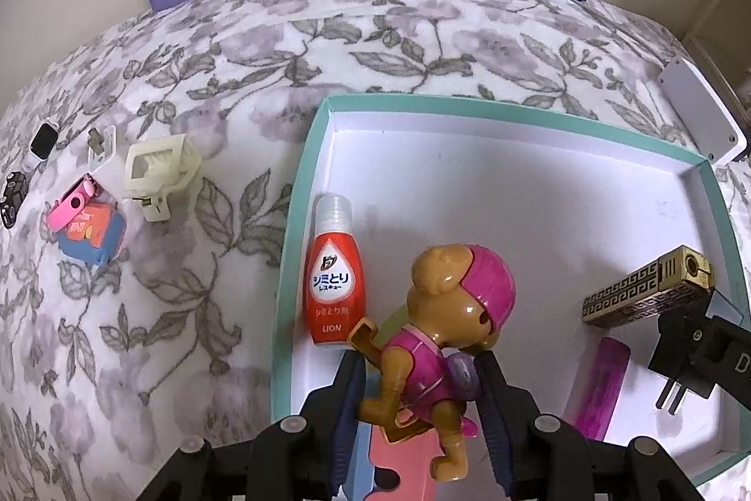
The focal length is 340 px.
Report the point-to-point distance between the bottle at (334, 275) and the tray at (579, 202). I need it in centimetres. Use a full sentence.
The distance of the bottle at (334, 275) from the tray at (579, 202) is about 15.3 cm.
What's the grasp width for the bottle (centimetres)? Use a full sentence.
The breadth of the bottle is about 2.7 cm.
